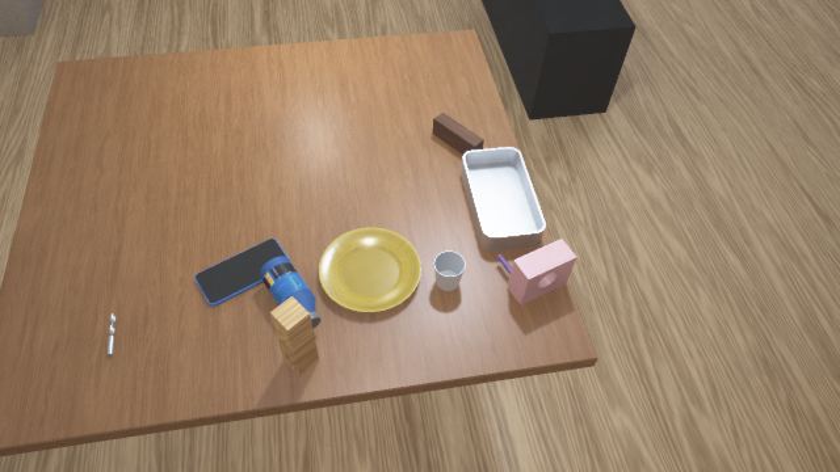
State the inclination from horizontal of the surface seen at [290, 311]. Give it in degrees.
About 0 deg.
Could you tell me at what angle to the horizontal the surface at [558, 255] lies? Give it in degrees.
About 0 deg.
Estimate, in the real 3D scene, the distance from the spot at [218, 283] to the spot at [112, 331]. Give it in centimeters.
About 17.4 centimeters.
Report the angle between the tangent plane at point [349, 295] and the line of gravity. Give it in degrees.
About 72 deg.
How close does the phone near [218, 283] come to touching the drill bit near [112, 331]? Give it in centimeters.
About 13.2 centimeters.
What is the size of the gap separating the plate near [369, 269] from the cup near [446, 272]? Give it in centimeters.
About 2.4 centimeters.
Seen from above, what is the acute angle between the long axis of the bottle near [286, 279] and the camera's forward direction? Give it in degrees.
About 38 deg.
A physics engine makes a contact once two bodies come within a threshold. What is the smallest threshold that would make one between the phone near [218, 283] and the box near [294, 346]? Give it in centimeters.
About 13.8 centimeters.
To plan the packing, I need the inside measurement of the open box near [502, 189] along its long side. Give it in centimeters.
About 20.0 centimeters.
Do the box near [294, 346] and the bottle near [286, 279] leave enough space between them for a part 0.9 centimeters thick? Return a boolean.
True
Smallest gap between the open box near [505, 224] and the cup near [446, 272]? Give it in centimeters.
About 7.1 centimeters.
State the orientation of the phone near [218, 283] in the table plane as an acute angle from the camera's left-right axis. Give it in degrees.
About 34 deg.
